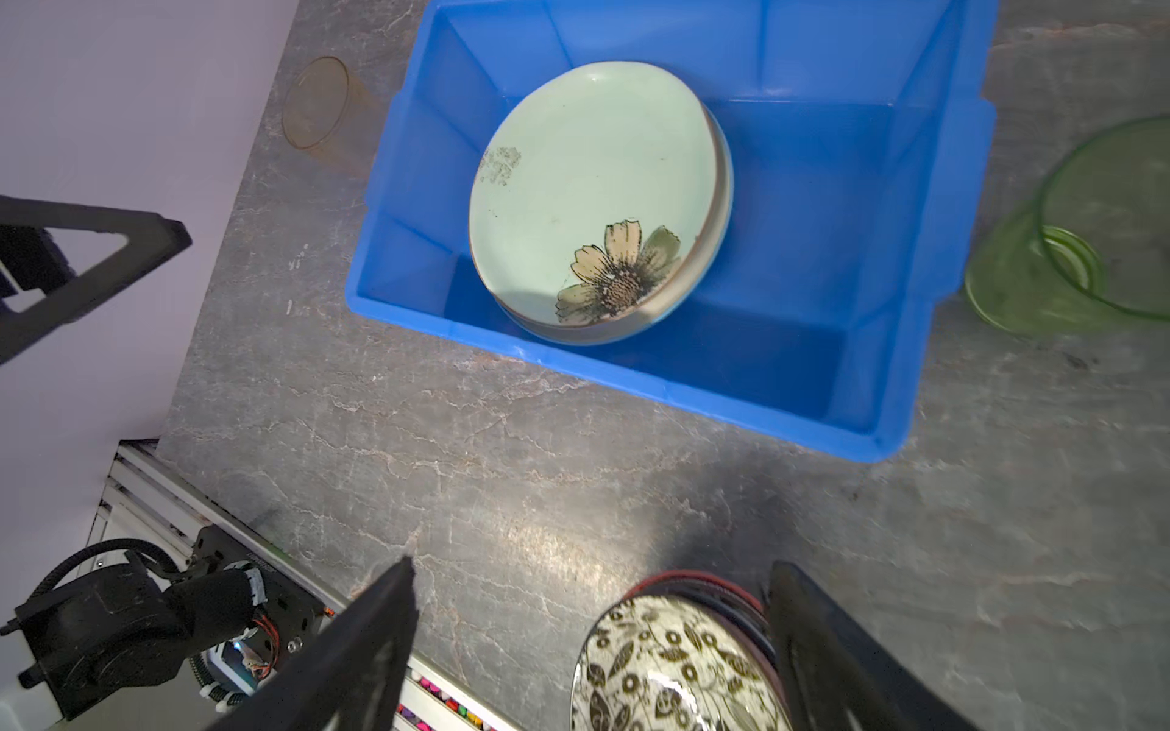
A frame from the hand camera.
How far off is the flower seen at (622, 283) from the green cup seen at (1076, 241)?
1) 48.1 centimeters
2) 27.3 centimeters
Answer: 2)
